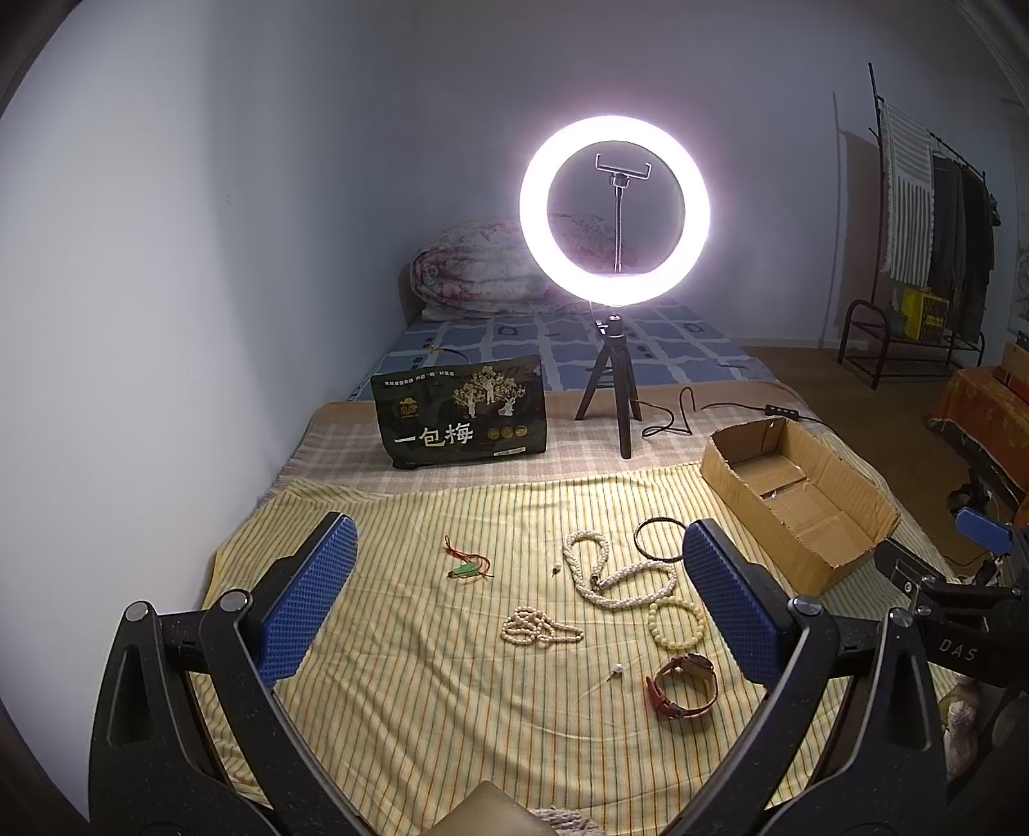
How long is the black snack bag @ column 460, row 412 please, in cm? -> 23.7
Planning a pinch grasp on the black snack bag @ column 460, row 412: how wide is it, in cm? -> 14.2
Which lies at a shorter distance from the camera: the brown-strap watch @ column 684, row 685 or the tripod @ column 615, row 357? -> brown-strap watch
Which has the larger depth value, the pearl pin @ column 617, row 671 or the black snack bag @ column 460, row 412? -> black snack bag
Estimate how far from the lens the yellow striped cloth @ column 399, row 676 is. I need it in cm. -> 28.2
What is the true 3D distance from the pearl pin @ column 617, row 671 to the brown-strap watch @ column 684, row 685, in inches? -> 2.5
